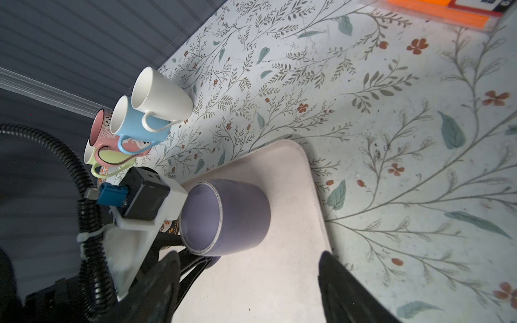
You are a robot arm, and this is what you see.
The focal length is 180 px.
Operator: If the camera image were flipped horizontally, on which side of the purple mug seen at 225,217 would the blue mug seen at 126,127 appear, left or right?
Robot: right
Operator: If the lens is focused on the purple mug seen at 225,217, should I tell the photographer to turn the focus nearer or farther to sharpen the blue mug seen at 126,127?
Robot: farther
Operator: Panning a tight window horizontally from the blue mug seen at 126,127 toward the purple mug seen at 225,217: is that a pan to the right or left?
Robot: right
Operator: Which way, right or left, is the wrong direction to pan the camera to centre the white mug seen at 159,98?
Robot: right
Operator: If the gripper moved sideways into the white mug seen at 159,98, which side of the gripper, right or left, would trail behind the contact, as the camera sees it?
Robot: right
